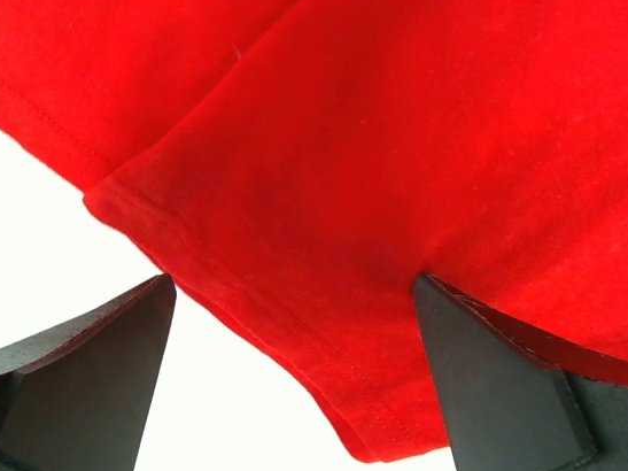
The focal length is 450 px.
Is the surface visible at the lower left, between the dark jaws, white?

Yes, the surface there is white.

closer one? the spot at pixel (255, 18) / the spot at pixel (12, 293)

spot at pixel (255, 18)

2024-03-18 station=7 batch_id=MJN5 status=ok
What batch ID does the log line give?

The batch ID is MJN5.

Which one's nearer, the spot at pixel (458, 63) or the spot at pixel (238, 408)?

spot at pixel (458, 63)

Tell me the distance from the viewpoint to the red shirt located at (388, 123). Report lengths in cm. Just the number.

11.4

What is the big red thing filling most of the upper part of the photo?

It is a piece of red fabric with stitched hems, probably a shirt.

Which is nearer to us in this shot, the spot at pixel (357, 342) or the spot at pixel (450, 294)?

spot at pixel (450, 294)

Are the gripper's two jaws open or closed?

Open, spread apart

